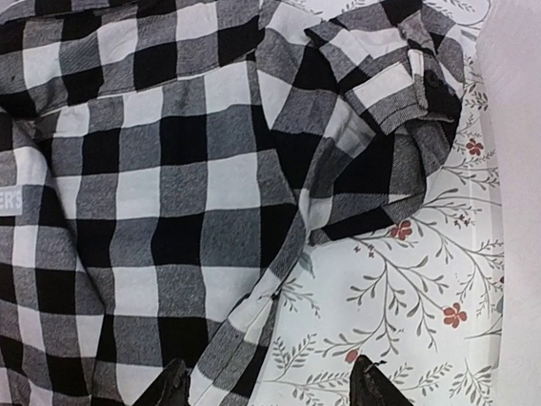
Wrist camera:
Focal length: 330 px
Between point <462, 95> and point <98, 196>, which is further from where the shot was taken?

point <98, 196>

